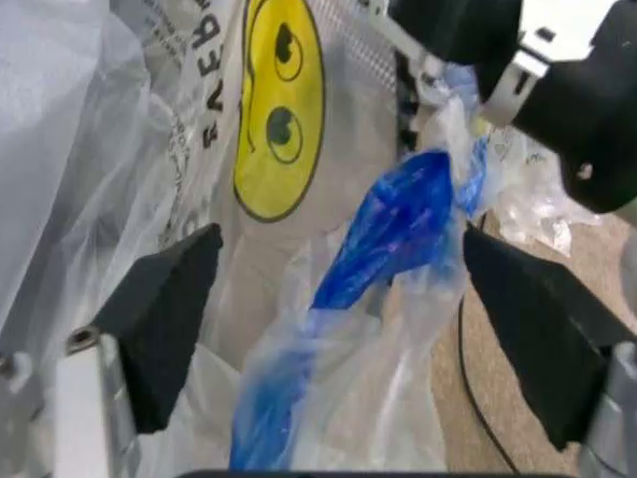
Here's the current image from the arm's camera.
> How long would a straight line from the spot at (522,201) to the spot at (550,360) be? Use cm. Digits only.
68.6
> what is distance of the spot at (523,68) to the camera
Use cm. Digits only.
14.1
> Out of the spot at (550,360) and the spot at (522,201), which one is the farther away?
spot at (522,201)
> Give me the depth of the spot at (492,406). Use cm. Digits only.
53.8
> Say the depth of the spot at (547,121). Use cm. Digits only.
15.2
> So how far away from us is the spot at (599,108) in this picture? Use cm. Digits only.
14.1
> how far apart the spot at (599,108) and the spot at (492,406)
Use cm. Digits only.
48.3
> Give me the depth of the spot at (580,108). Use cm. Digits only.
14.3
